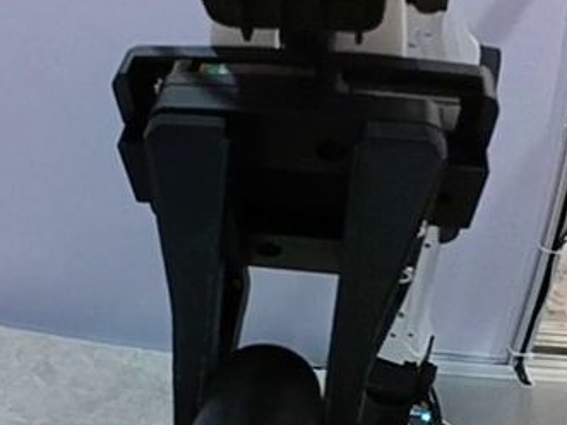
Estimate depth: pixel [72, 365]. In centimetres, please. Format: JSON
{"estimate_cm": 73.6}
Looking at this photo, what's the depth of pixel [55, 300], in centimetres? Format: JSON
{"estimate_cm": 86.4}
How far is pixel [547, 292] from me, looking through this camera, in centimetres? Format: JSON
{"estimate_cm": 82.4}
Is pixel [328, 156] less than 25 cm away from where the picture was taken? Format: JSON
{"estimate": true}
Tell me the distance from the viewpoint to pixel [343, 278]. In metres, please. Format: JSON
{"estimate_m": 0.122}
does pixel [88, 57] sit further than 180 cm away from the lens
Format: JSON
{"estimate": false}
